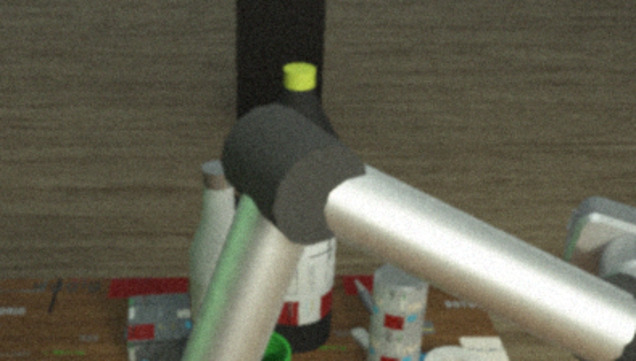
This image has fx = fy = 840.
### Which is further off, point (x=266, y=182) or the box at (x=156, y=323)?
the box at (x=156, y=323)

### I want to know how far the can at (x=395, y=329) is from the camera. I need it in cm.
81.8 cm

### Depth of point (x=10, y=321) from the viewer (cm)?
94.1 cm

